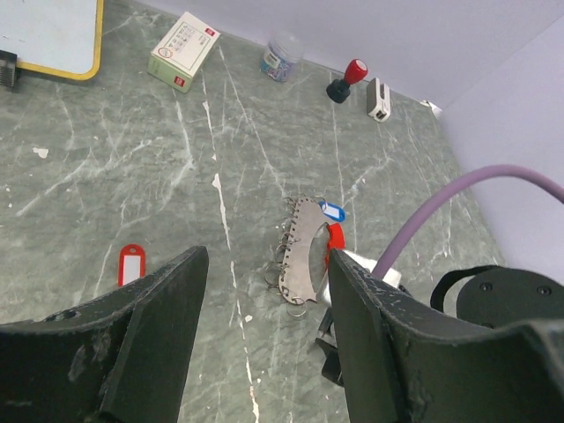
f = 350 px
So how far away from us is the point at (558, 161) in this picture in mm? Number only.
675
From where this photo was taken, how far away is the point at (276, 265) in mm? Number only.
405
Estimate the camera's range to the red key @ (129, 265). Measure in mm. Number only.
318
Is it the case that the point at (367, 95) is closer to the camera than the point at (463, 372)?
No.
